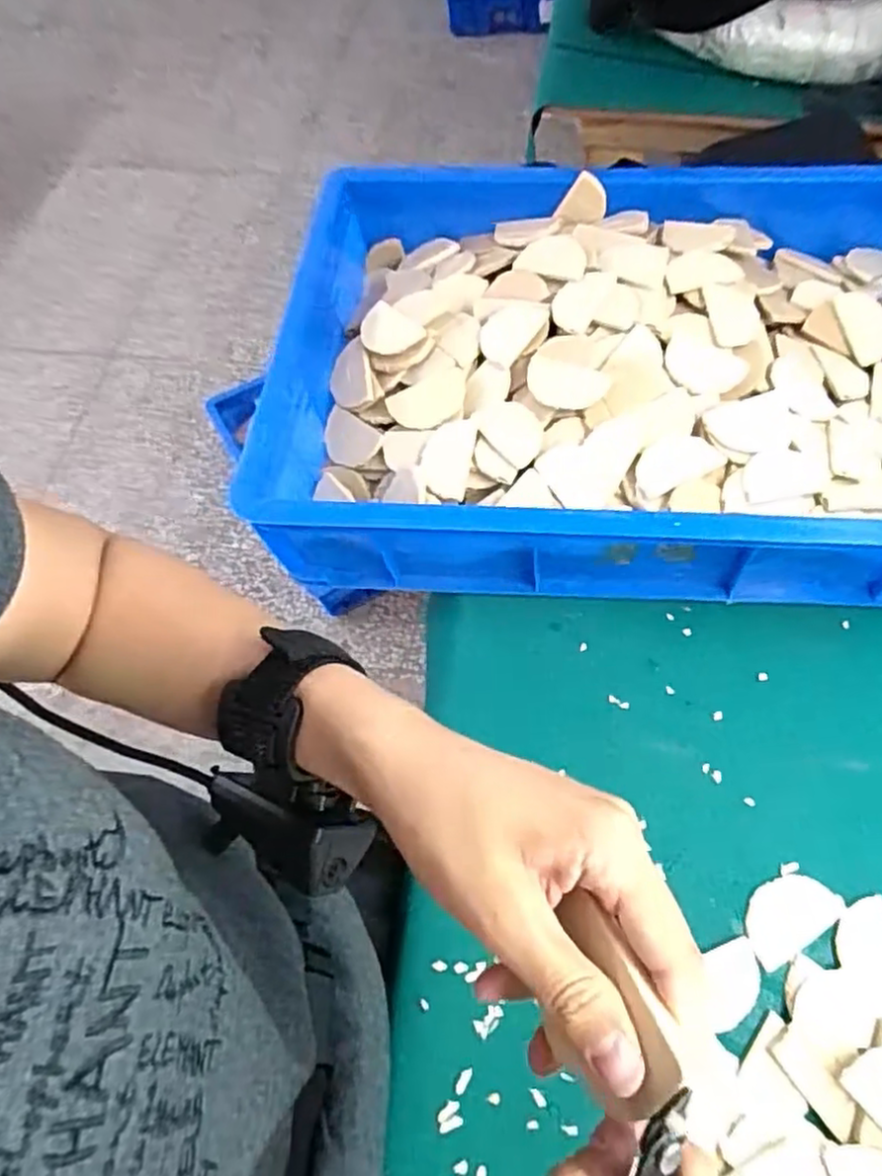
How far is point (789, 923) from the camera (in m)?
0.468
